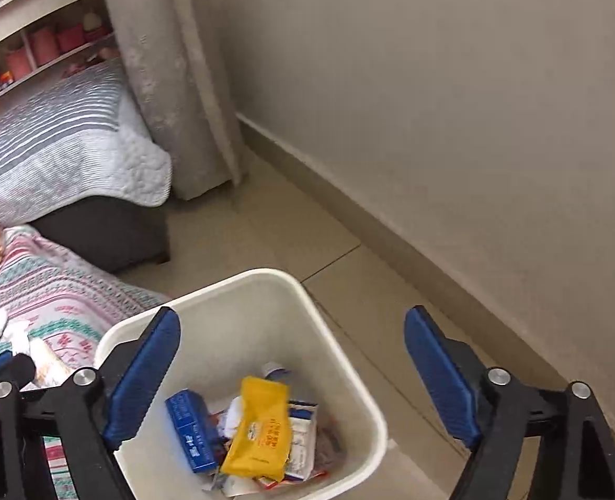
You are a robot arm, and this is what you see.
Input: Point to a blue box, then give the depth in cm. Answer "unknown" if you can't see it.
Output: (189, 429), 33.9 centimeters
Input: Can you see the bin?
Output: yes
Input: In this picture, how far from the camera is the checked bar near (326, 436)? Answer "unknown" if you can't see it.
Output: unknown
